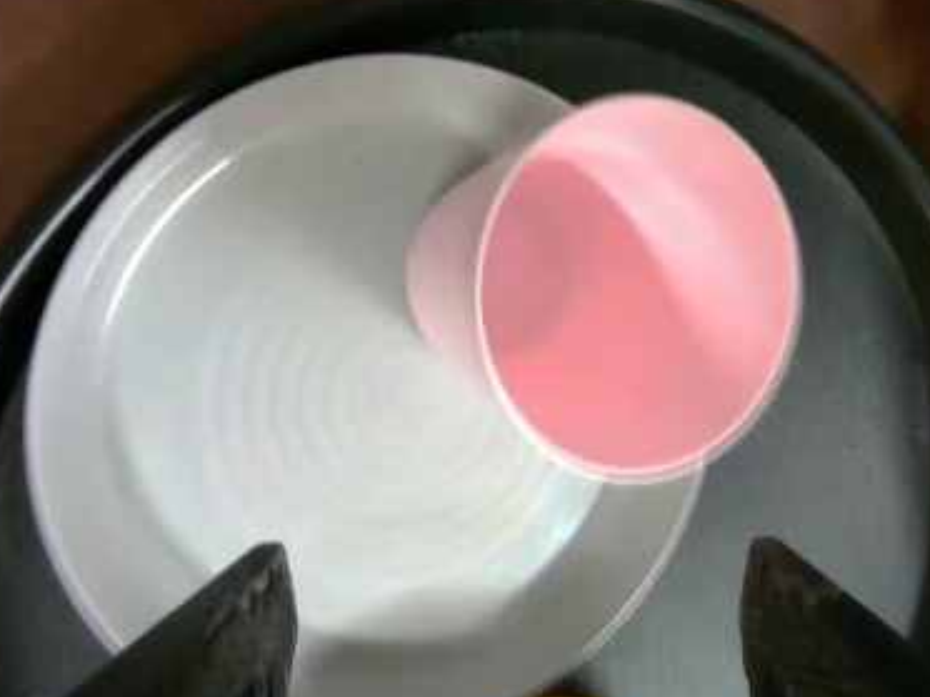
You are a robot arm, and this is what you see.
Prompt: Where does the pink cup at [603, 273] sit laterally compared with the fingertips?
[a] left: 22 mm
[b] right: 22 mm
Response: b

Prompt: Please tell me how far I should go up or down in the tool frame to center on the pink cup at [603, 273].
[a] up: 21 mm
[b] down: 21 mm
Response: b

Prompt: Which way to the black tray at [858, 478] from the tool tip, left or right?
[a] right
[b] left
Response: a

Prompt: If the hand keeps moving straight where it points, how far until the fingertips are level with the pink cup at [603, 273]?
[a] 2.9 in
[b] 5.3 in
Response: b

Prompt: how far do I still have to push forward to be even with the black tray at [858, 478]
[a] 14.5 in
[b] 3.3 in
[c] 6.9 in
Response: c

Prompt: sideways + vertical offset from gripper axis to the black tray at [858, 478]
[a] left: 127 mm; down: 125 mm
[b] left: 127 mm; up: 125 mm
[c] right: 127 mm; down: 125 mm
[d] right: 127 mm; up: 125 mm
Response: c

